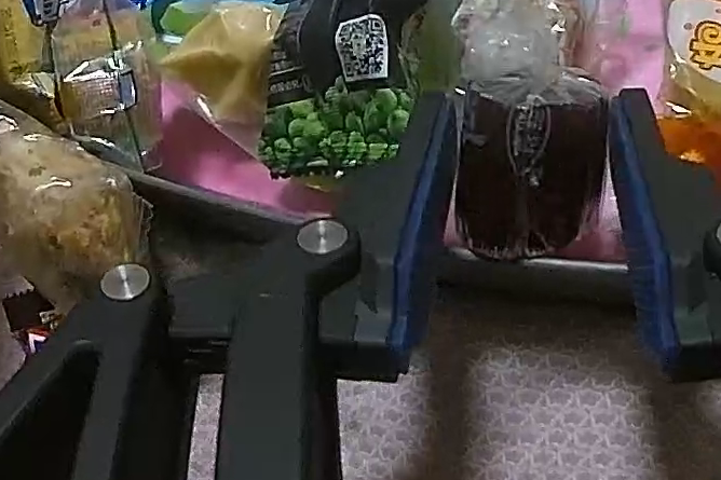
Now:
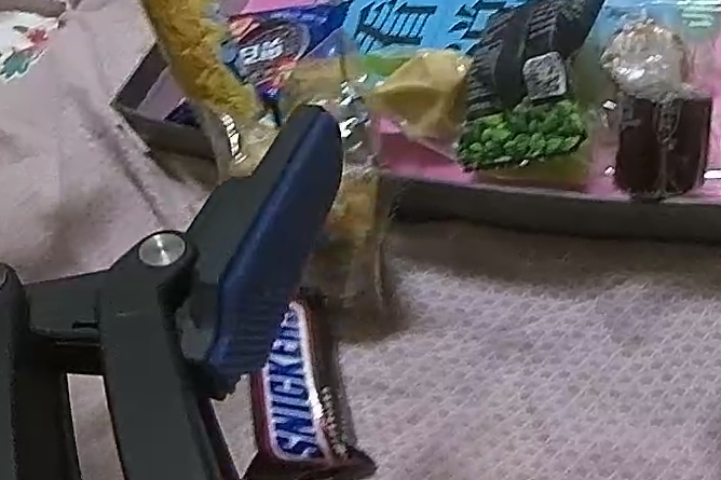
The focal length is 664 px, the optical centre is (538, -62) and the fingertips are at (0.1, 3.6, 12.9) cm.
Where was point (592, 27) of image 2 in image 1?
out of view
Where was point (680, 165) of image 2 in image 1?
[549, 209]
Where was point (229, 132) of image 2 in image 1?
out of view
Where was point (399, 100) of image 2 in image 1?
[193, 72]
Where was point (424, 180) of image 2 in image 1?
[203, 193]
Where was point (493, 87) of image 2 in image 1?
[300, 61]
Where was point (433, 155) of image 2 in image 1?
[235, 150]
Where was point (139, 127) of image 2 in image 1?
out of view
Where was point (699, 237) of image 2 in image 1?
[589, 300]
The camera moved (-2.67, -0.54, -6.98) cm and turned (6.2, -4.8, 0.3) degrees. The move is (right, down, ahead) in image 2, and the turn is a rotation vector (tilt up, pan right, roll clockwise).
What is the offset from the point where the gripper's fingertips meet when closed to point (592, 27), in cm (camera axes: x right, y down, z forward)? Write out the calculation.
Match in image 1: out of view, so can't triangulate
Depth by eye: about 21.6 cm
Right of the camera = (x - centre x) * depth / focal length = (592 - 538) * 21.6 / 664 = 1.8 cm
Down from the camera = (y - centre y) * depth / focal length = (27 - (-62)) * 21.6 / 664 = 2.9 cm
Offset = (right, down, depth) - fingertips = (1.8, 2.9, 21.6) - (0.1, 3.6, 12.9) = (1.7, -0.7, 8.7) cm
Between the fingers? no
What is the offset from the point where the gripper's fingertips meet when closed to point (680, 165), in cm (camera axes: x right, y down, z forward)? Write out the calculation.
Match in image 1: (549, 209)
Lens distortion: noticeable, but triangulation still works here
Without the rotation = (549, 209) rotated by (-6.2, 4.8, -0.3) degrees = (609, 299)
Disparity in y = 299 - 165 = 134 px
Pixels from centre = 299 - (-62) = 361 px
Depth = (focal length * move down - pixels from centre * move ahead) / disparity = (664 * (-0.54) - 361 * (-6.98)) / 134 = (-358.56 - (-2519.78)) / 134 = 2161.22 / 134 = 16.1 cm
Right of the camera: about 3.7 cm
Down from the camera: about 5.8 cm
Offset = (right, down, depth) - fingertips = (3.7, 5.8, 16.1) - (0.1, 3.6, 12.9) = (3.6, 2.2, 3.2) cm
Between the fingers? no
